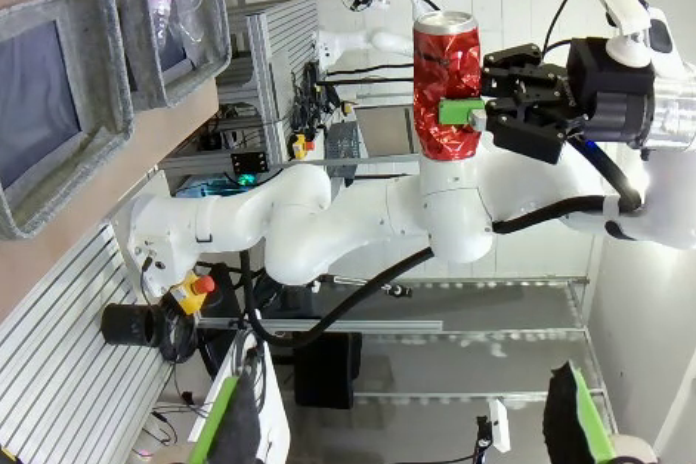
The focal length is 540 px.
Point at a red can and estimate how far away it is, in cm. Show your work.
Pixel: (447, 70)
Opposite edges: (414, 85), (479, 85)
Size in the image = 479 - 414 = 65 px
True size: about 5.4 cm
Depth = focal length * true size / size in the image = 540 * 5.4 / 65 = 44.9 cm
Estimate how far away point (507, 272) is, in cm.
413.9
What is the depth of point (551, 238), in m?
3.904
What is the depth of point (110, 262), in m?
0.941
